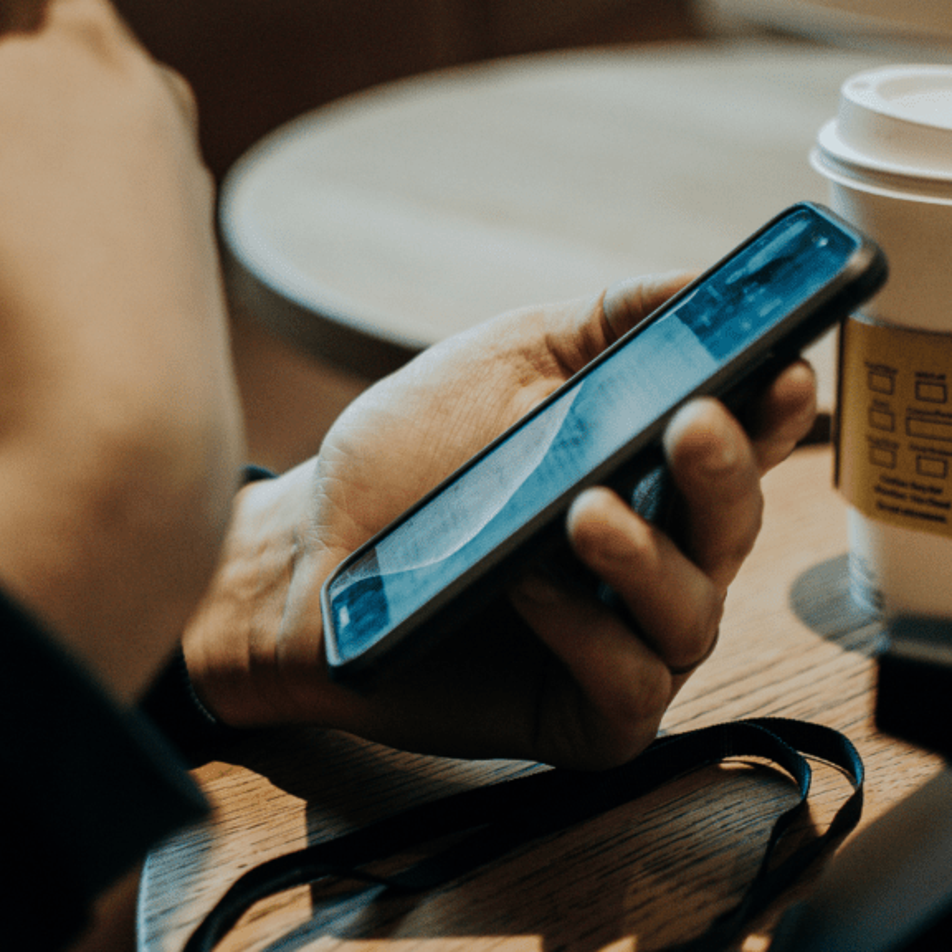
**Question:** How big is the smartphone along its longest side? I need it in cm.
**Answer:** 13.8 cm

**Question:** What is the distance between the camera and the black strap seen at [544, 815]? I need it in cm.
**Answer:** 34.6 cm

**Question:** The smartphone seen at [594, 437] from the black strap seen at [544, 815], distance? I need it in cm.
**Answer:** 7.8 cm

